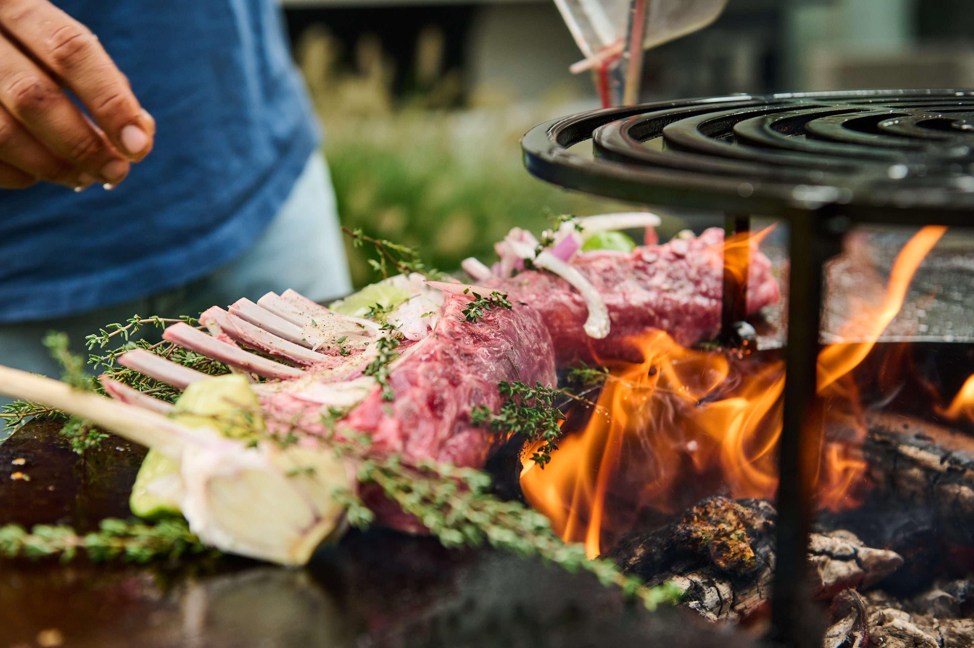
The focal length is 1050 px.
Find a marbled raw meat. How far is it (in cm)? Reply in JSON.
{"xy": [641, 294], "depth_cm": 53.8}
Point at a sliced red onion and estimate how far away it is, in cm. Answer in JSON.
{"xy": [584, 290], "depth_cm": 51.2}
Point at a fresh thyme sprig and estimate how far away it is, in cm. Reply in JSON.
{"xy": [490, 519], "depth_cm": 35.1}
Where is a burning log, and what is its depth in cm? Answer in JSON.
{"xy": [743, 558], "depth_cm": 45.2}
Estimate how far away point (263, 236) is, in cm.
72.1
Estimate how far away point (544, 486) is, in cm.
44.8
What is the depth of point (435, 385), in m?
0.392
